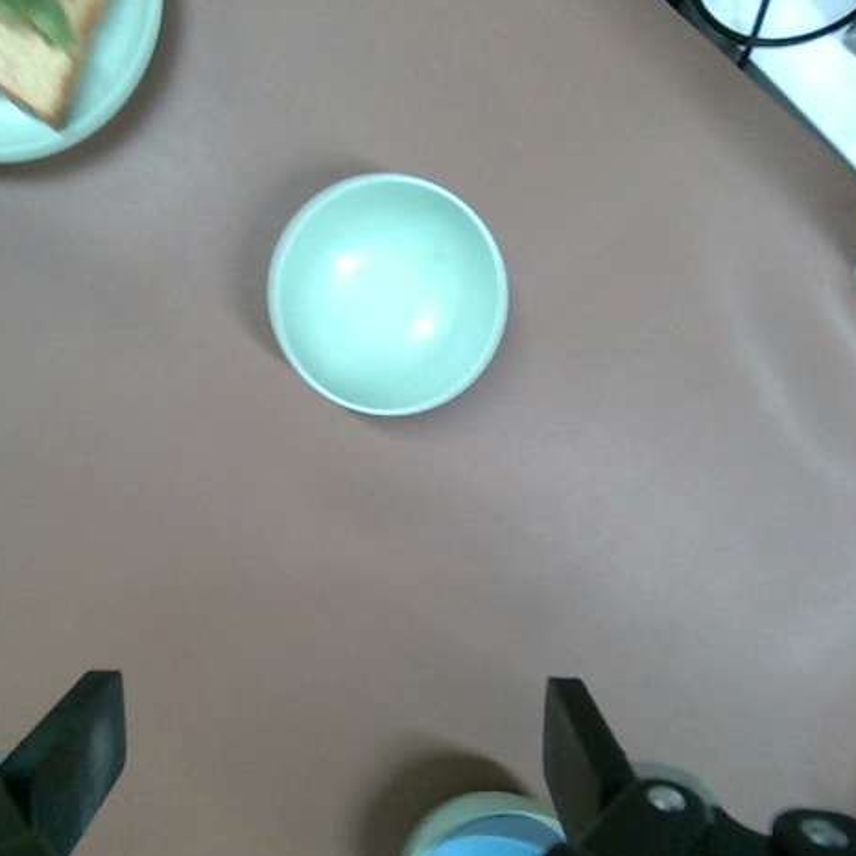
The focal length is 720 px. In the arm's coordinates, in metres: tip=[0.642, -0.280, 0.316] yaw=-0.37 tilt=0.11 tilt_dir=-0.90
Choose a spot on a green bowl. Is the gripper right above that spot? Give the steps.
Green bowl: at (388, 297)
Where the gripper would land: (318, 470)
Error right in the image ≈ 0.047 m
Error up in the image ≈ 0.111 m
Image right, in the arm's axes = (cos(yaw), sin(yaw)) = (cos(-0.37), sin(-0.37)) = (0.932, -0.362)
Image up, in the arm's axes = (-sin(yaw), cos(yaw)) = (0.362, 0.932)
Move = error right · image right + error up · image up = 0.047 · (0.932, -0.362) + 0.111 · (0.362, 0.932) = (0.084, 0.086) m
Goal = tip + move = (0.642, -0.280) + (0.084, 0.086) = (0.726, -0.194) m
Length of the move = √(0.084² + 0.086²) = 0.120 m
Lined up (within 0.02 m)? 0.120 ≥ 0.02, so no
